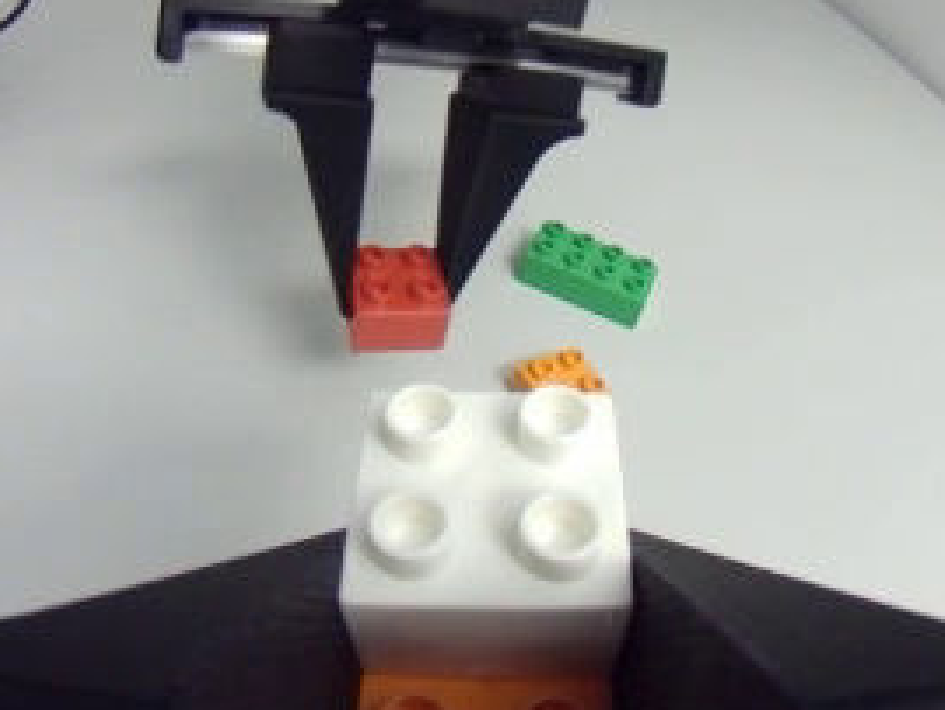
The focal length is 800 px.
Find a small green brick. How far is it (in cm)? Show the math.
Pixel: (579, 267)
Edge pixels: (526, 245), (645, 296)
Size in the image = sqrt((645 - 526)^2 + (296 - 245)^2) = 129 px
Real size ≈ 6.3 cm
Depth = focal length * real size / size in the image = 800 * 6.3 / 129 = 39.1 cm
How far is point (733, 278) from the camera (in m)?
0.436
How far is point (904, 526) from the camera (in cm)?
33.6
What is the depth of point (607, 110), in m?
0.538
